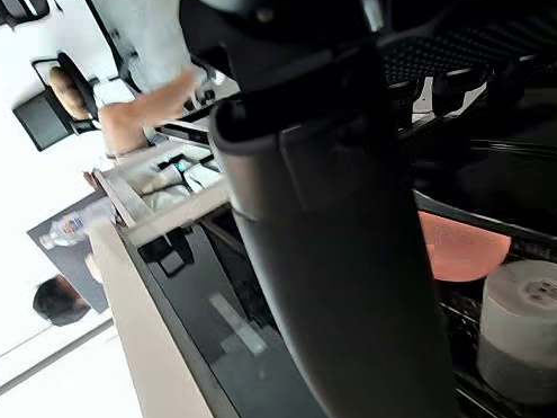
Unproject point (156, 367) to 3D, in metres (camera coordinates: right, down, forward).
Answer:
(-0.081, 0.106, 0.225)

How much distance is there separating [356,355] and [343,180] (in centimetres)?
3.3

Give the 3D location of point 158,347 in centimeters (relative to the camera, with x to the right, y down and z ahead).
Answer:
(-8.5, 9.8, 23.9)

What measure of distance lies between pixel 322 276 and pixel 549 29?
5.4cm

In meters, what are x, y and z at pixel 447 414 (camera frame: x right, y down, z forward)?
(0.034, 0.042, 0.065)

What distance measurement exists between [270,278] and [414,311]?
0.026 metres

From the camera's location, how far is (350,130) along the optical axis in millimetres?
49

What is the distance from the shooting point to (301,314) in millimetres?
59

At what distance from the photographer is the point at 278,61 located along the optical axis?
1.96 inches

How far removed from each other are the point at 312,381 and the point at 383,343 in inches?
0.68

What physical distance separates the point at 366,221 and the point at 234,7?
36mm

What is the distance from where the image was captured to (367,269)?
5.5 centimetres

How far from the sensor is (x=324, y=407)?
0.068 meters

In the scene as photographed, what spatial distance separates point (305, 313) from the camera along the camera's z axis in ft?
0.194

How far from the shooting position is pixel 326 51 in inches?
1.93

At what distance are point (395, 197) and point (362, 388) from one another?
3.8 centimetres

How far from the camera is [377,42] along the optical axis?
0.052m

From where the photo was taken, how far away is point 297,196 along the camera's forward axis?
0.172 ft
